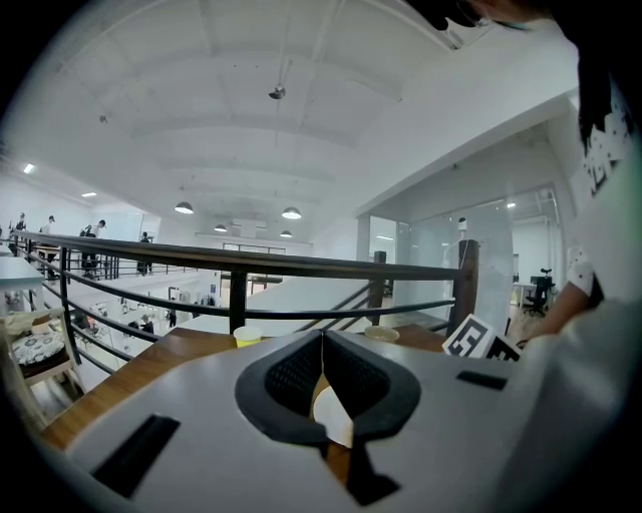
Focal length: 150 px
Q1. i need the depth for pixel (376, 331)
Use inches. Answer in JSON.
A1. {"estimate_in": 19.2}

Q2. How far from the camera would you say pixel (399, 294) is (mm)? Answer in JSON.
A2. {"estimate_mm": 3626}

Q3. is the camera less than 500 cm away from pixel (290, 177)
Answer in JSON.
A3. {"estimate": true}

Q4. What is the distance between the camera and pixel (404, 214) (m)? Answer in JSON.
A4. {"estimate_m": 3.686}

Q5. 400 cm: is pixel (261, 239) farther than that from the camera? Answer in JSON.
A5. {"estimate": true}

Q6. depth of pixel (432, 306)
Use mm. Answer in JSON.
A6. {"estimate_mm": 804}

